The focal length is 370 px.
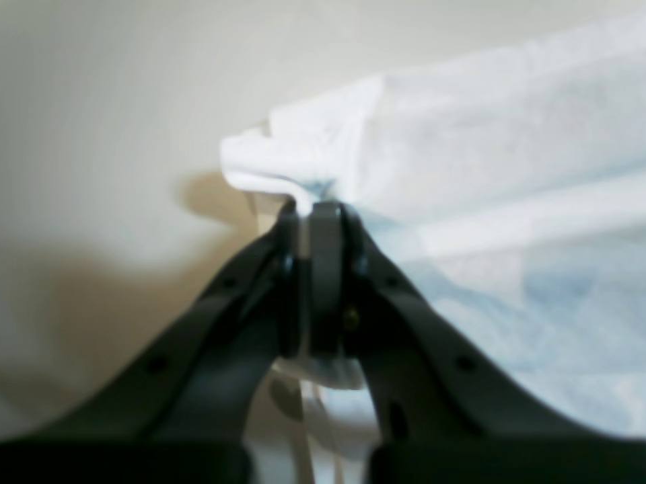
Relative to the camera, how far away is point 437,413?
61mm

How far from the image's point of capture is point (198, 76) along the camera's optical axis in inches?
5.57

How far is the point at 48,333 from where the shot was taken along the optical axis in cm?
18.4

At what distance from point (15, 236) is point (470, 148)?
210 millimetres

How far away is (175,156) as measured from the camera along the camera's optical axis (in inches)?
5.92

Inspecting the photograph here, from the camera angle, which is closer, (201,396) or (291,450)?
(201,396)

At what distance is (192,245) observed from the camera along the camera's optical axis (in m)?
0.16

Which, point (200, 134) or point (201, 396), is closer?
point (201, 396)

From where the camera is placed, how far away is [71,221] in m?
0.17

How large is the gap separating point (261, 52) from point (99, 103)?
0.07 meters

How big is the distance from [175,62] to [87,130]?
0.05 m

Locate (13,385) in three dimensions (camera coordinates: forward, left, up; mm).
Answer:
(199, 174, -81)

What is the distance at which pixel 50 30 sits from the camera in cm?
15.4

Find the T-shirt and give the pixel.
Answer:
(517, 135)

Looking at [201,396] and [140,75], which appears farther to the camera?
[140,75]

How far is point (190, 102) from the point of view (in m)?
0.14

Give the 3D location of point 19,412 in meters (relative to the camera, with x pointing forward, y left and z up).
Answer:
(0.204, 0.175, -0.099)

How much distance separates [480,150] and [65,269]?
19.0 cm
